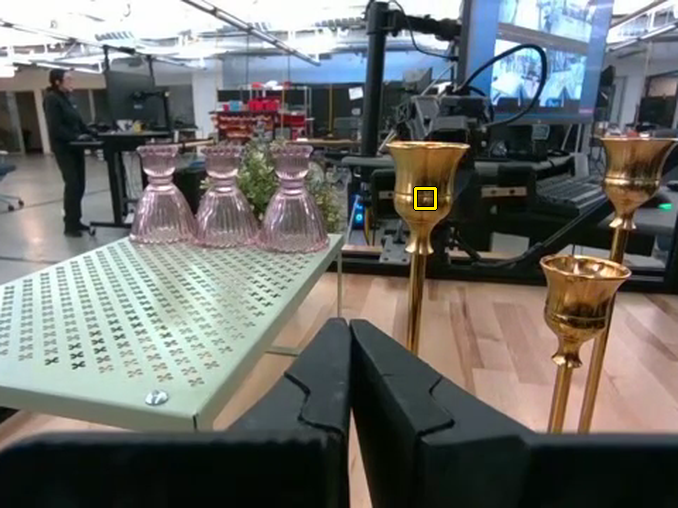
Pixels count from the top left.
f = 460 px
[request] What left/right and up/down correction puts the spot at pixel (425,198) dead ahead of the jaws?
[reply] 4 centimeters right, 2 centimeters up.
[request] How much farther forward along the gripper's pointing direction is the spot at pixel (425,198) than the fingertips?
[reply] 8 centimeters.
